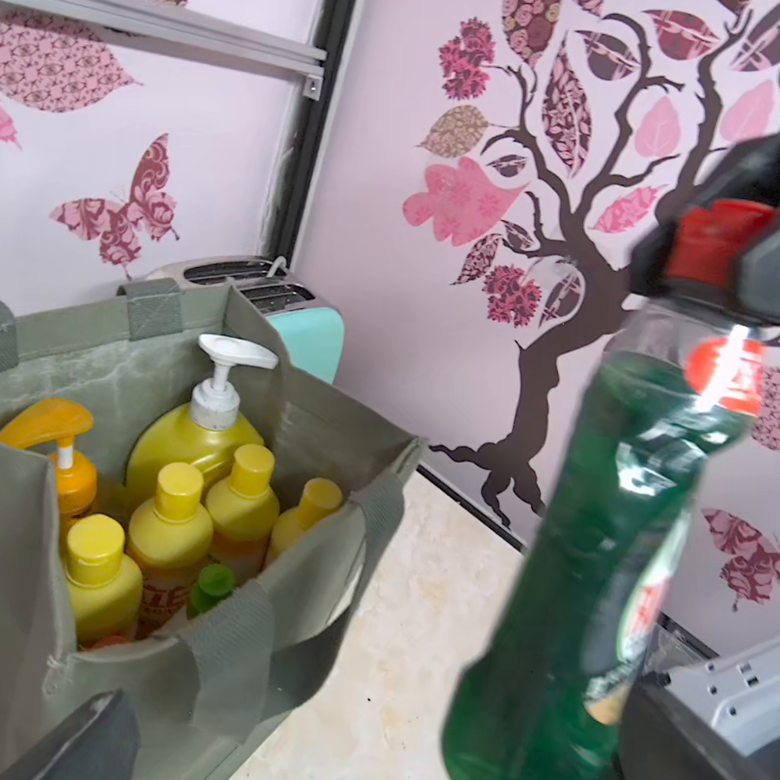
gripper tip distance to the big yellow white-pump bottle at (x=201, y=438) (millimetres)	337
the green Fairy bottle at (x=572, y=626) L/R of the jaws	right
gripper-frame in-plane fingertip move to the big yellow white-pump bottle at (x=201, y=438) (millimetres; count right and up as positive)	[-132, -103]
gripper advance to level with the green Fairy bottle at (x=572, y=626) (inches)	2.0
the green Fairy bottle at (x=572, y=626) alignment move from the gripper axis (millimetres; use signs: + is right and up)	[58, -32]
